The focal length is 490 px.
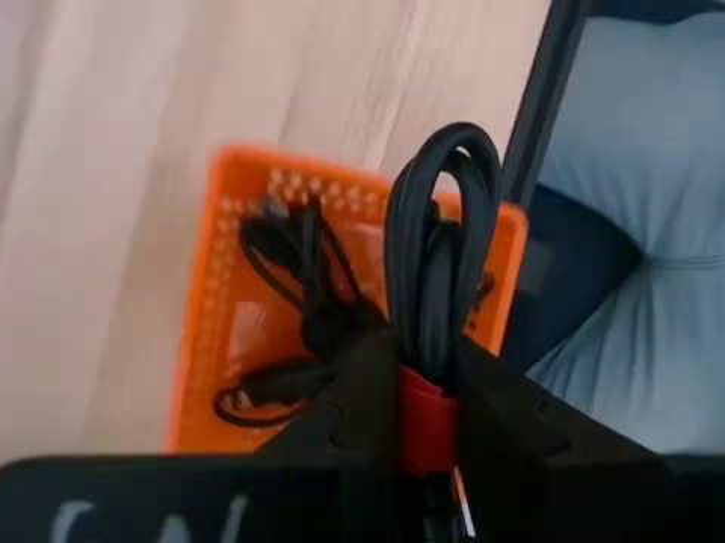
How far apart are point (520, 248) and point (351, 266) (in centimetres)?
8.1

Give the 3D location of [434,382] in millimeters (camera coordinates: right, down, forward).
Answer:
(14, 21, 92)

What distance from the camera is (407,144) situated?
24.0 centimetres

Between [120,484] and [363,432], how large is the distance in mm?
34

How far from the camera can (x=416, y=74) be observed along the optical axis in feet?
0.777

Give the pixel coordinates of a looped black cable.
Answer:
[440, 227]

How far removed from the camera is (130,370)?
8.71 inches

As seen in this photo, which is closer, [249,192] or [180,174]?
[249,192]

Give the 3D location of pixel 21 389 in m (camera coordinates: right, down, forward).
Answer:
(-0.145, 0.051, 0.211)

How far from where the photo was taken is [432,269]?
9.6 centimetres

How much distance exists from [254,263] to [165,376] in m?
0.070

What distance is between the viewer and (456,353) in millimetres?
94

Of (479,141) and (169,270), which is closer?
(479,141)

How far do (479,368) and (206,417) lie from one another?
0.164 m

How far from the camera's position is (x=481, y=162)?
4.17 inches

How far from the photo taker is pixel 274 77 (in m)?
0.220

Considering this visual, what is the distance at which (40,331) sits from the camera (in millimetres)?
209
